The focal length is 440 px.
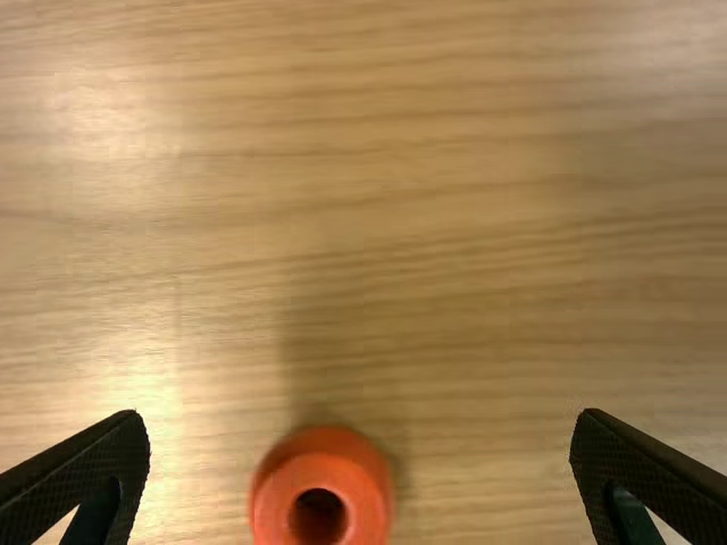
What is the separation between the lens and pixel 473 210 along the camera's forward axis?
145 millimetres

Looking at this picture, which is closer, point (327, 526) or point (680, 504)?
point (680, 504)

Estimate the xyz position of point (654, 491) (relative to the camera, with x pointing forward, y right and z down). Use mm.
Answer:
(68, 47, 34)

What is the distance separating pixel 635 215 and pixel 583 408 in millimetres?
66

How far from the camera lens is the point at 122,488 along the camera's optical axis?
0.282 feet

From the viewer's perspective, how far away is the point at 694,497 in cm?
6.0

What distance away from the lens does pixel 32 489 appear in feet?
0.211

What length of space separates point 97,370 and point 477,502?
0.437ft

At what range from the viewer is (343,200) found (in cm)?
14.6

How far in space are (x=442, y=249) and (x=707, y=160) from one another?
93 mm

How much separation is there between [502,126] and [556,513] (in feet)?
0.424

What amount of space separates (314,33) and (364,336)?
10.2 centimetres

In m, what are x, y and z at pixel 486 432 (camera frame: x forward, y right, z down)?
(0.144, 0.043, 0.052)

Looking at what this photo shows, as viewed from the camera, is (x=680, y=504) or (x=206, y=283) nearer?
(x=680, y=504)

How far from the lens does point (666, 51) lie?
0.146 m

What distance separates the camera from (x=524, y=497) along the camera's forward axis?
14.4 cm

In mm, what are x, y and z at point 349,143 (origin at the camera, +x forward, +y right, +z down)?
(146, -2, -43)

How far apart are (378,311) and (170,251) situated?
0.072 m

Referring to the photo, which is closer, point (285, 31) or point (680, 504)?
point (680, 504)

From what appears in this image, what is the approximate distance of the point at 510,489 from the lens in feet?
0.471

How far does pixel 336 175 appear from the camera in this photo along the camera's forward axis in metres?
0.146
